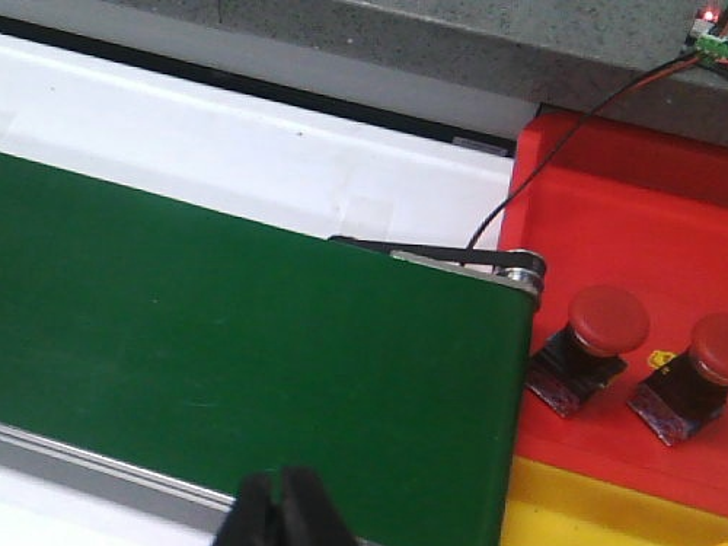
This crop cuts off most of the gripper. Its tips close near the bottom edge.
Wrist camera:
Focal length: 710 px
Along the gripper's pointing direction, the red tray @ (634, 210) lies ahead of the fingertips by 15.0 in.
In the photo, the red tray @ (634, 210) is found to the right of the gripper.
